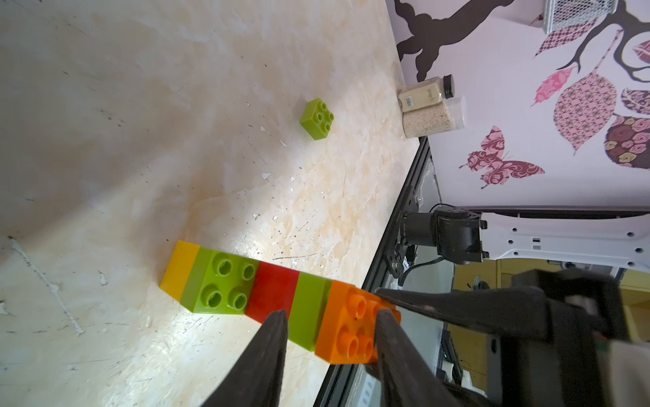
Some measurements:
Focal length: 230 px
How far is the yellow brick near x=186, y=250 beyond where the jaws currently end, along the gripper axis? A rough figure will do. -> 0.06 m forward.
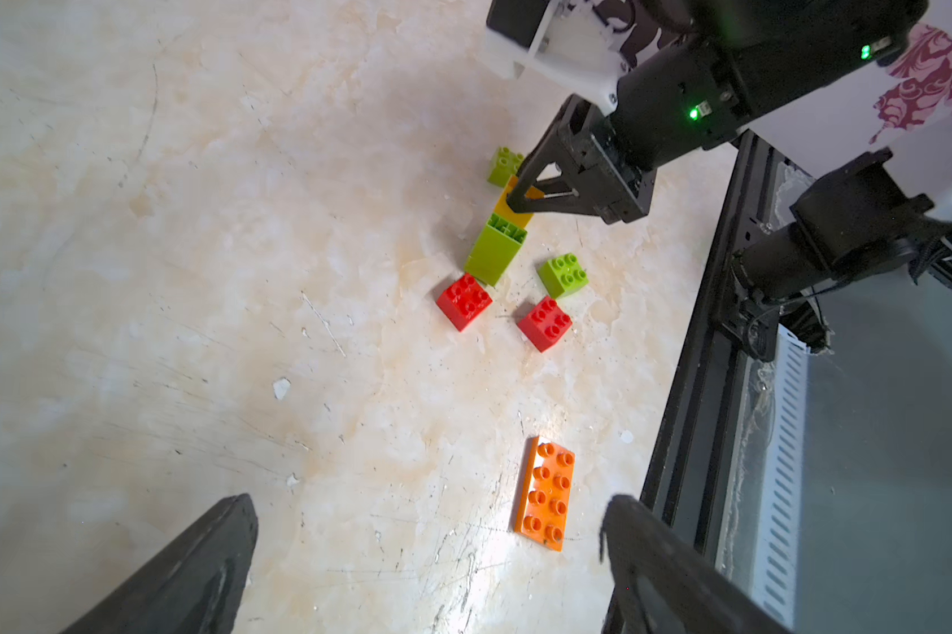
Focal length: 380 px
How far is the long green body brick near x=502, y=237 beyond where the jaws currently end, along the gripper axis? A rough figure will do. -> 0.22 m forward.
